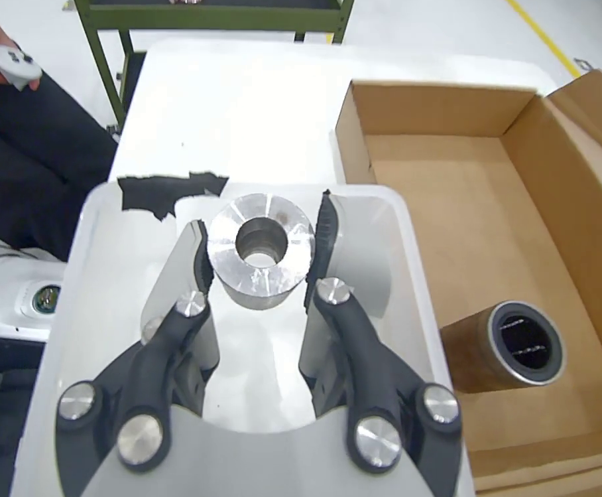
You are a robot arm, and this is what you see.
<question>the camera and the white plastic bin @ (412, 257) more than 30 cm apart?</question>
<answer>No.</answer>
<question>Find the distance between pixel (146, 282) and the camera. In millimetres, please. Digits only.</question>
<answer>256</answer>
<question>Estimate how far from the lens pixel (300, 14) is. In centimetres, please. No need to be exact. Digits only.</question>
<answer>74</answer>
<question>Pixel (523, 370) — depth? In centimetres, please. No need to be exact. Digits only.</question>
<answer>19</answer>
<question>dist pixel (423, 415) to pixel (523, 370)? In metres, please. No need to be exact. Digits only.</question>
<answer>0.16</answer>
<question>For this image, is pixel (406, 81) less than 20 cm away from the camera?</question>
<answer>No.</answer>
